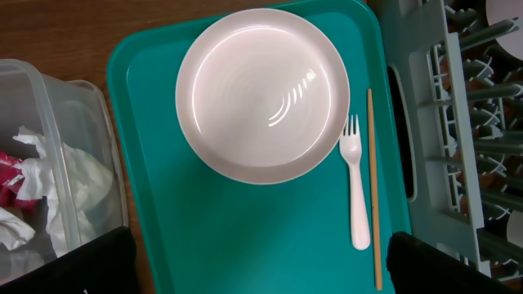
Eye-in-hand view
How far must the fingertips go to be at the fork? Roughly is fine. Say it as you would aloud.

two hundred thirty-four millimetres

Which side would I find the teal tray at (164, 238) on relative to my fingers, left or right?

left

How far forward is the teal tray, measured from the fingertips along where the gripper points? Roughly is fine. Say it as you would aloud.

one hundred sixty-three millimetres

Along the gripper's forward direction, how far do the fingertips have left to the plate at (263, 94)? Roughly is fine. Say it as you would aloud.

two hundred twenty-two millimetres

